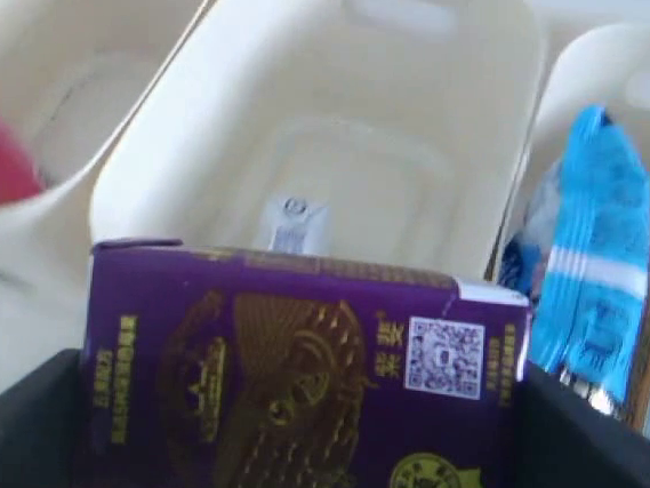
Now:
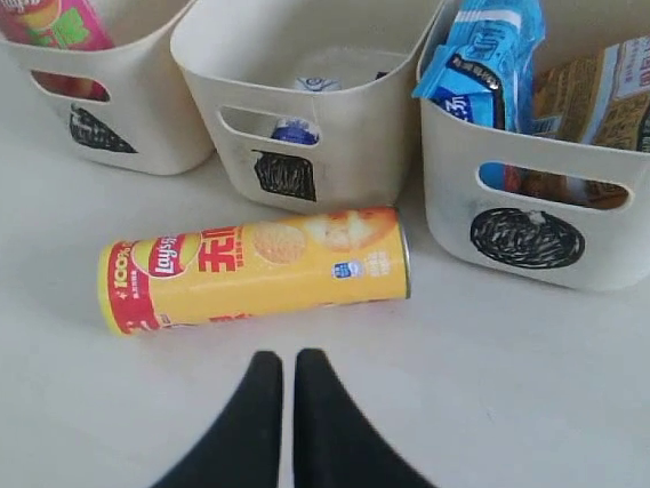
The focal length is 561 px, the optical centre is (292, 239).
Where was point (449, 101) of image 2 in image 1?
hidden
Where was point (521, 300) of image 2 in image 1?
out of view
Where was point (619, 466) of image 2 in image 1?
out of view
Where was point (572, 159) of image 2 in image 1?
out of view
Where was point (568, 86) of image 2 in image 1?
hidden
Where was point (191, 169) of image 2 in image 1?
hidden
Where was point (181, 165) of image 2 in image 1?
hidden
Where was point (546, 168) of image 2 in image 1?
out of view
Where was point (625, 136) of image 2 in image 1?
out of view
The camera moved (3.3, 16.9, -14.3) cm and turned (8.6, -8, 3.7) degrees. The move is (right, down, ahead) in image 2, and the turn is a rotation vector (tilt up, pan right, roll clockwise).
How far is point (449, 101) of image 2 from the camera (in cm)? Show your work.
In image 1: hidden, so can't triangulate
Depth ≈ 32.0 cm
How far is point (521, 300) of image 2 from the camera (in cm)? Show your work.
In image 1: out of view, so can't triangulate
Depth ≈ 40.3 cm
